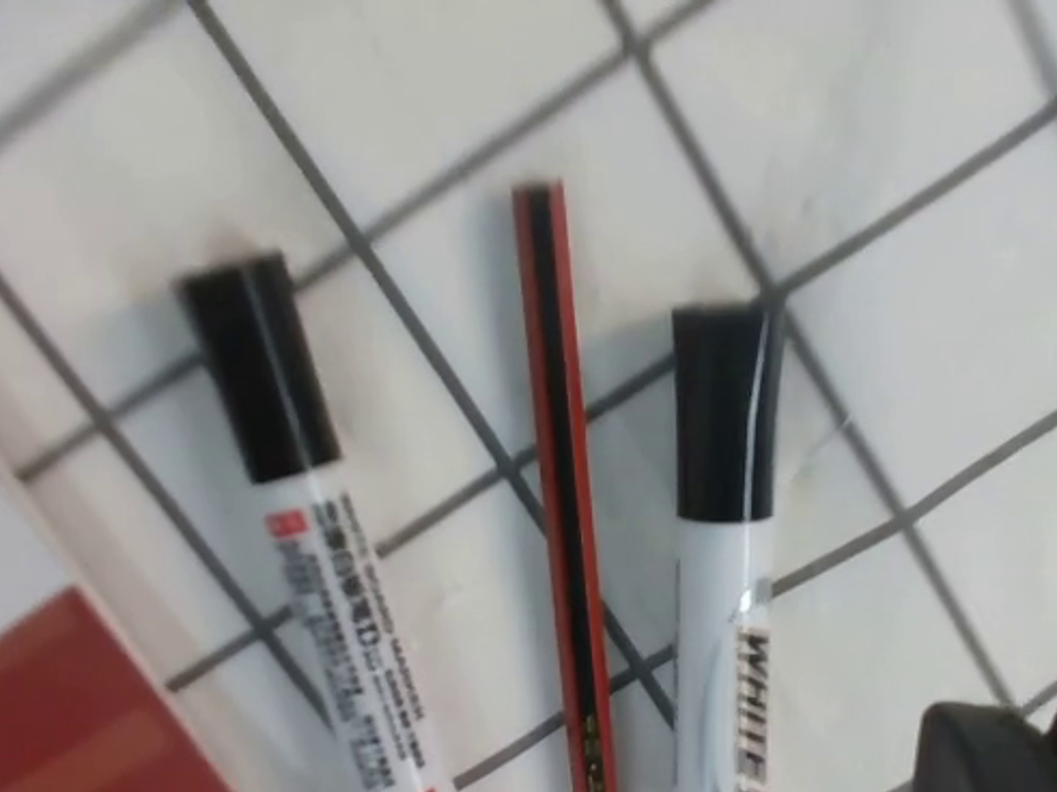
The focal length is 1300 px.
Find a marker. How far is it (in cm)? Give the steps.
Location: (728, 349)
Endpoints: (677, 669), (769, 669)
Size in pixels = 769 − 677 = 92 px
Real size ≈ 1.4 cm
Distance = focal length × real size ÷ size in pixels = 1300 × 1.4 ÷ 92 = 19.8 cm
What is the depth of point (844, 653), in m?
0.209
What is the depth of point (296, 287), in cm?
19.3
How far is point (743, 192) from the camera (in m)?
0.188
